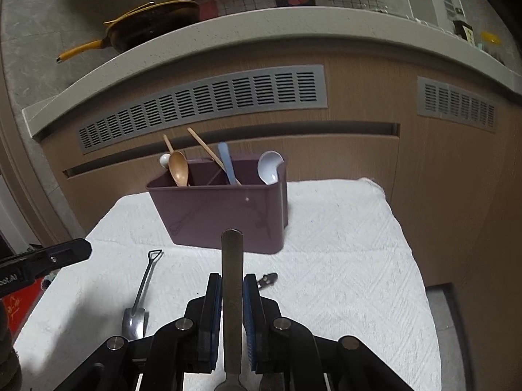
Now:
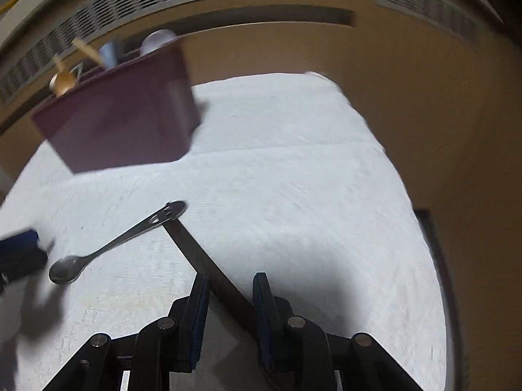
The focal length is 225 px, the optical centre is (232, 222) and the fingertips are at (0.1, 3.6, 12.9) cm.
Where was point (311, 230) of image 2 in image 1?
[363, 309]
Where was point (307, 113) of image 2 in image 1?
[363, 223]
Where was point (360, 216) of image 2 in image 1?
[393, 299]
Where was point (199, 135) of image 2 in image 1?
[288, 235]
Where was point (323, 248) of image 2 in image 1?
[370, 319]
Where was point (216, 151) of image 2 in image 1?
[303, 251]
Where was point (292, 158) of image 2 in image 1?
[353, 260]
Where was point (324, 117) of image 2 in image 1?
[373, 226]
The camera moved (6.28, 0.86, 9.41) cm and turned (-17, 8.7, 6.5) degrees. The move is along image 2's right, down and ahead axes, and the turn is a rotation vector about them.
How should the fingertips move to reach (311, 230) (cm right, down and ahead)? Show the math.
Same point in image 1: (363, 309)
Lens distortion: too large to triangulate
Depth by eye ≈ 13.7 cm
Right of the camera ≈ 5.0 cm
Down from the camera ≈ 0.5 cm
From the fingertips = (right, down, depth) - fingertips = (5.0, 0.5, 13.7) - (0.1, 3.6, 12.9) = (4.9, -3.1, 0.8) cm
Would the fingertips close on that exact spot? no
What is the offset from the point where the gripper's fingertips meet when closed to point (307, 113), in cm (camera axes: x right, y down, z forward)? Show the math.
Same point in image 1: (363, 223)
Lens distortion: too large to triangulate
Depth by eye ≈ 21.3 cm
Right of the camera ≈ 8.2 cm
Down from the camera ≈ -11.9 cm
From the fingertips = (right, down, depth) - fingertips = (8.2, -11.9, 21.3) - (0.1, 3.6, 12.9) = (8.1, -15.5, 8.4) cm
Would the fingertips close on that exact spot? no
